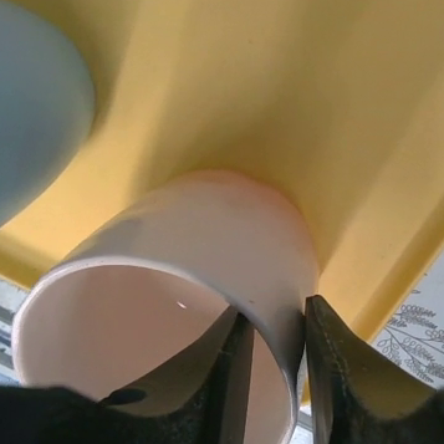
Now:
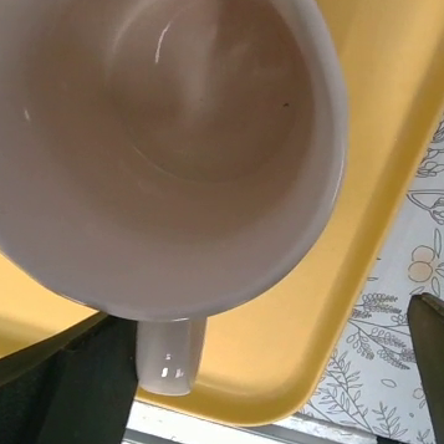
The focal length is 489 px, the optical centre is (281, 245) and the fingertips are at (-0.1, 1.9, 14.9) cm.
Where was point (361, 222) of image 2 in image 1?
[414, 237]
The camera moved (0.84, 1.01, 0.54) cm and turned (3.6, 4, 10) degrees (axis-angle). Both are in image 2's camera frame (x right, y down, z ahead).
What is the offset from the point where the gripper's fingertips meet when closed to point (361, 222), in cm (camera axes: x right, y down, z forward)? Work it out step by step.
In image 1: (414, 237)
Lens distortion: small
Corrected for the turn = (414, 237) rotated by (-3.6, -4, -10) degrees = (377, 248)
Shift in y = 248 - 222 = 26 px
Pixels from centre = 248 - 245 = 3 px
Depth = (focal length * move down - pixels from centre * move ahead) / shift = (489 * 1.01 - 3 * 0.54) / 26 = (493.89 - 1.62) / 26 = 492.27 / 26 = 18.9 cm
Right of the camera = (x - centre x) * depth / focal length = (361 - 281) * 18.9 / 489 = 3.1 cm
Down from the camera = (y - centre y) * depth / focal length = (222 - 245) * 18.9 / 489 = -0.9 cm
From the fingertips = (right, down, depth) - fingertips = (3.1, -0.9, 18.9) - (-0.1, 1.9, 14.9) = (3.2, -2.8, 4.0) cm
Between the fingers? no
